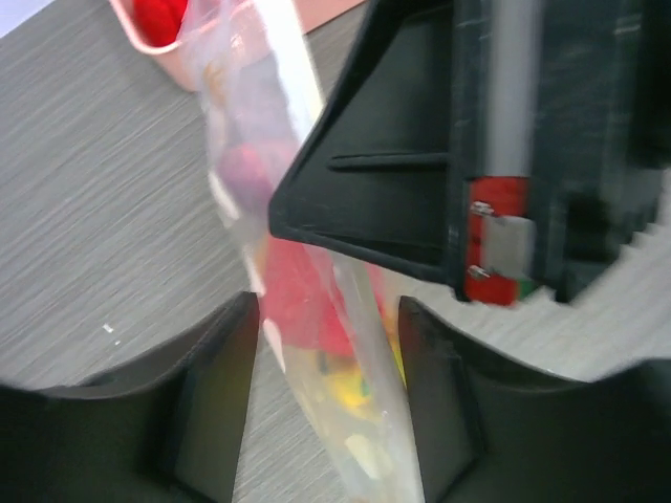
Q1. Depth to the spot at pixel (347, 140), please. Tell me briefly.
A1. Around 10.7 centimeters.

Q2. Which of the spot at pixel (409, 74) and the spot at pixel (420, 416) is at the greater distance from the camera? Tell me briefly.
A2. the spot at pixel (420, 416)

Q3. Depth to the spot at pixel (31, 38), please. Tell me briefly.
A3. The spot at pixel (31, 38) sits about 47.0 centimeters away.

Q4. What's the distance from my viewpoint to the spot at pixel (343, 158)? Tell me briefly.
A4. Somewhere near 10.8 centimeters.

Q5. The spot at pixel (531, 373) closer than 4 centimeters to the lens?
A5. No.

Q6. how far away is the spot at pixel (388, 97) from the camera in this shot
Tell me briefly.
A6. About 9.6 centimeters from the camera.

